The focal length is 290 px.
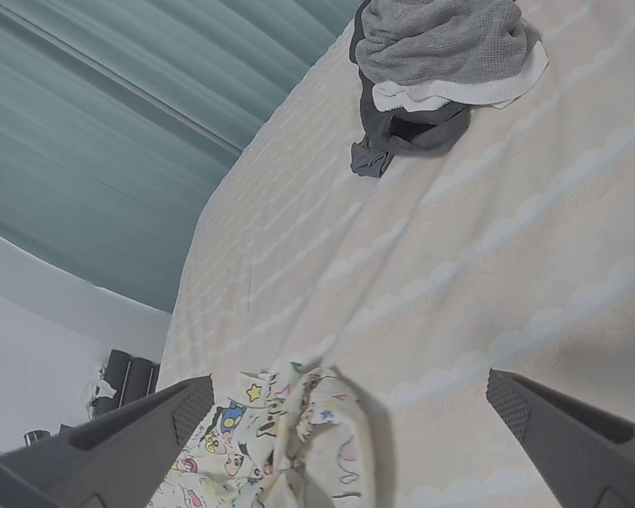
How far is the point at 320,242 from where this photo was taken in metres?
0.39

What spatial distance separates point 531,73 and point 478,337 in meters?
0.25

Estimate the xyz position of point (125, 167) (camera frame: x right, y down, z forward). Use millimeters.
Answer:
(-1109, -474, 1469)

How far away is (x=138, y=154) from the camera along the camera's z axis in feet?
4.71

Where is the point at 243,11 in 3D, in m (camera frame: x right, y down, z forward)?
(-0.353, -1.064, 1.033)

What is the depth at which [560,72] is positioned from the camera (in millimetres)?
180

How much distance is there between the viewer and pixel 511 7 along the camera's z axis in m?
0.17

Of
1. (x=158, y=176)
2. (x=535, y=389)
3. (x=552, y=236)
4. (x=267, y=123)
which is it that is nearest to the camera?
(x=535, y=389)

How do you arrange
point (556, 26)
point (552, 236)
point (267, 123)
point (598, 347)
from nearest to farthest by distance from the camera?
1. point (598, 347)
2. point (552, 236)
3. point (556, 26)
4. point (267, 123)

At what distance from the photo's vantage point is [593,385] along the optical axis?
10.9cm

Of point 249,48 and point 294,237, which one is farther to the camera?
point 249,48

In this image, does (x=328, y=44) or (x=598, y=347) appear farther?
(x=328, y=44)

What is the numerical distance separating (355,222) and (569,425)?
308 millimetres

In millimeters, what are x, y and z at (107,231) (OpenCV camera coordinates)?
(-1415, -129, 1738)

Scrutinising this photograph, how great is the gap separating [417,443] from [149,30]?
1.66 metres

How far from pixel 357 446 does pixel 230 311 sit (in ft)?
1.35

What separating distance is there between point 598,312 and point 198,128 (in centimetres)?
163.9

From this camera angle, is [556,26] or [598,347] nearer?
[598,347]

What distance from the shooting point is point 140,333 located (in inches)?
84.28

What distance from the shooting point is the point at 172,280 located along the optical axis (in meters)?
2.15

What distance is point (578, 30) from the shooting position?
0.548 ft

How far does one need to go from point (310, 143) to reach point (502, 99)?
43.9 centimetres

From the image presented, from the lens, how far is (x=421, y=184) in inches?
11.03
